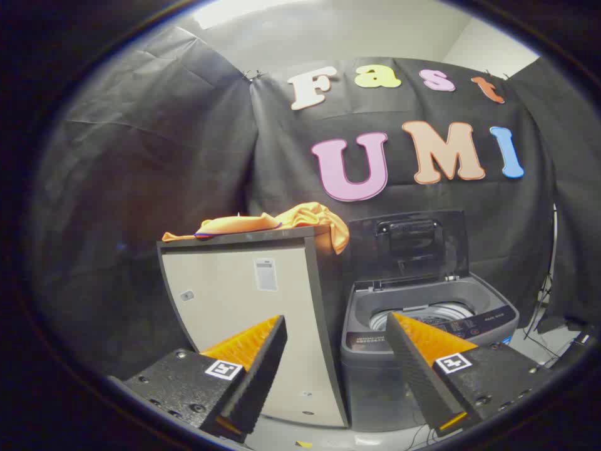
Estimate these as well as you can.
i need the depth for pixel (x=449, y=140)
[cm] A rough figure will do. 60 cm.
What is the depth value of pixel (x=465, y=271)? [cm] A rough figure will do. 44 cm.
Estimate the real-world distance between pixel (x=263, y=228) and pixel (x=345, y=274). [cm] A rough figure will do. 34 cm.
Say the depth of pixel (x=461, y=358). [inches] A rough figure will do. 2 in.
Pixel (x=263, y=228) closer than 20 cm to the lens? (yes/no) No.
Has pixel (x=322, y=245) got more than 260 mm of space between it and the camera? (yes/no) Yes.
